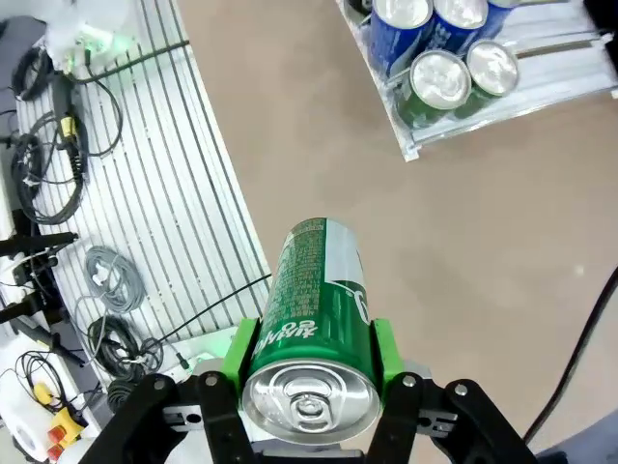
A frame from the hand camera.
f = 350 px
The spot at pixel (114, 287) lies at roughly six hundred fifteen millimetres from the camera.
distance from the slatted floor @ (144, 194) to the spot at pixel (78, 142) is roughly one hundred ninety-six millimetres
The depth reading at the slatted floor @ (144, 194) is five hundred eighty-six millimetres.
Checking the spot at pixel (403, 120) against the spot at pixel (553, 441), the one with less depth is the spot at pixel (403, 120).
